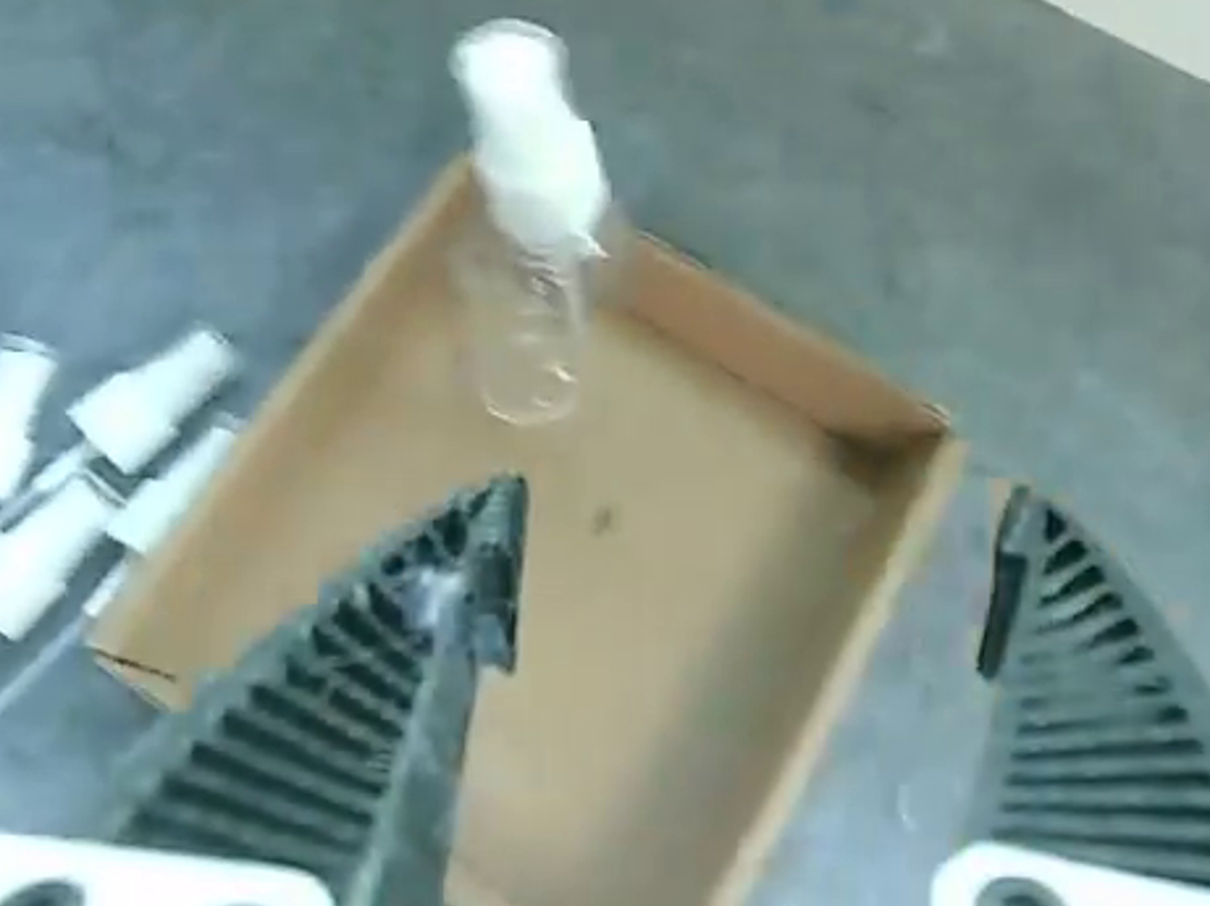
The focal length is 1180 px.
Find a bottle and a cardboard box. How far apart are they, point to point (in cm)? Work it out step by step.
Bottle: at (544, 242), depth ≈ 24.4 cm
Cardboard box: at (736, 500), depth ≈ 32.6 cm
Gap in the image plane ≈ 8.2 cm
Depth gap = 32.6 - 24.4 = 8.2 cm
Total distance = √(gap in the image plane² + depth gap²) = √(8.2² + 8.2²) = 11.6 cm
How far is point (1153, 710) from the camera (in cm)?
8.7
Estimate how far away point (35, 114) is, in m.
0.351
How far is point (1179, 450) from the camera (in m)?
0.345
